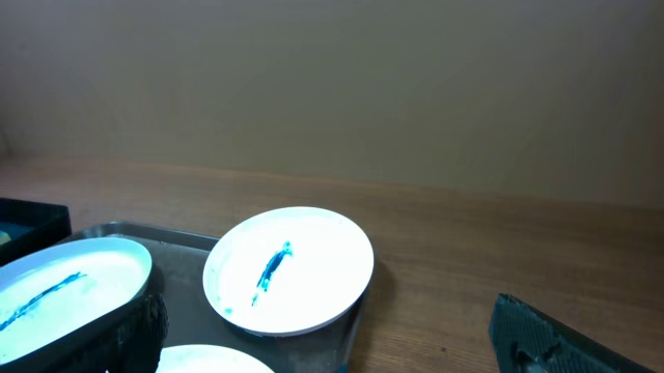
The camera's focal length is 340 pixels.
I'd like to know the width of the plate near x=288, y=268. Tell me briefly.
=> 17.7 centimetres
